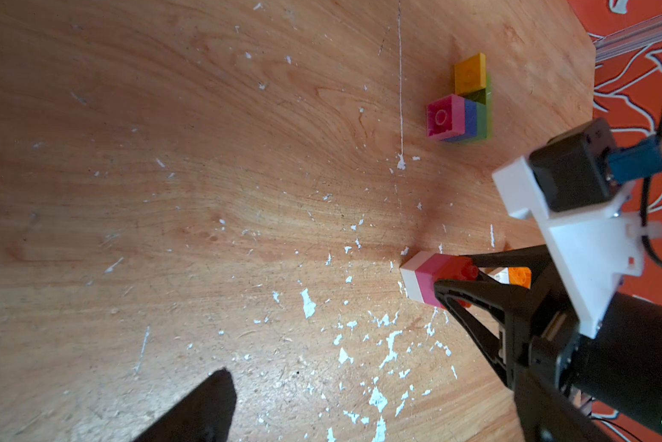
Relative to the end effector, the yellow brick @ [469, 72] falls on the right.
In the wrist camera frame, the gripper points at the yellow brick @ [469, 72] by going up.
Moving straight along its axis, the tool tip reaches the level of the yellow brick @ [469, 72] after 11 inches.
